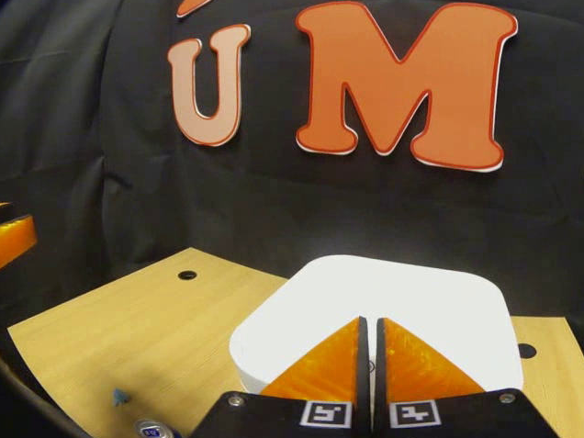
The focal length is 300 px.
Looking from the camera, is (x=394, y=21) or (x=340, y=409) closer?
(x=340, y=409)

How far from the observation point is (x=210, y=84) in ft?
2.007

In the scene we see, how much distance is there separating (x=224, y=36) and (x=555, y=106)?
673 mm

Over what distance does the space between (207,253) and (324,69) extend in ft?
2.368

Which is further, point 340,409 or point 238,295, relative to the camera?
point 238,295

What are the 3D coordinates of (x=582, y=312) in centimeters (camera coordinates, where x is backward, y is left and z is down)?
(-35.3, -57.2, 25.3)

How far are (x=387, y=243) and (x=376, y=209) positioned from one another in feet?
0.273

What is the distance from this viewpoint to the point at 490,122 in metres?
0.341

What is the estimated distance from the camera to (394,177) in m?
0.480

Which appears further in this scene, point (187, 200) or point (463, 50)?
point (187, 200)

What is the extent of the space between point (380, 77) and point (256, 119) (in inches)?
10.95

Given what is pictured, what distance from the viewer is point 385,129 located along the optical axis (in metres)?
0.443

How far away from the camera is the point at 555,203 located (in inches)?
12.99

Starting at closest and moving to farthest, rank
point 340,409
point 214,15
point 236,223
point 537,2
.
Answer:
1. point 340,409
2. point 537,2
3. point 214,15
4. point 236,223

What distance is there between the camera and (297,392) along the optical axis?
0.288ft

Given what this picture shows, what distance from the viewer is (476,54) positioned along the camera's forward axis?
11.97 inches

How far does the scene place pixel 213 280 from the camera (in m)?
0.773

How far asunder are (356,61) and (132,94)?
28.46 inches

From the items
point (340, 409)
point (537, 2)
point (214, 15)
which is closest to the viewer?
point (340, 409)

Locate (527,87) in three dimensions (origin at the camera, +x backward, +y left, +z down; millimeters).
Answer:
(-284, -333, -218)

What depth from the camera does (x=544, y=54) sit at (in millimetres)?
240

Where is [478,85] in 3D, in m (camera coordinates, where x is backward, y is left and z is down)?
(-0.326, -0.266, -0.225)

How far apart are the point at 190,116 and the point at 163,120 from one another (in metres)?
0.158
